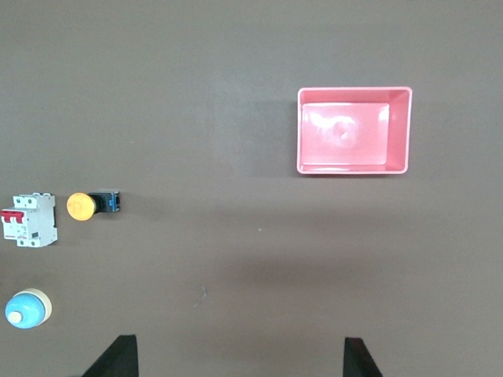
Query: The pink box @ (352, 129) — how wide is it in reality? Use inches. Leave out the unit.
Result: 6.0
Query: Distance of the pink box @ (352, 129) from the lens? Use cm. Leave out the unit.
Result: 51.7
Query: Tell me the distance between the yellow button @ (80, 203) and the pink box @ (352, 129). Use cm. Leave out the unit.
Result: 39.9
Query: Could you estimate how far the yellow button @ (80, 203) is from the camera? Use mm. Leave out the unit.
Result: 478
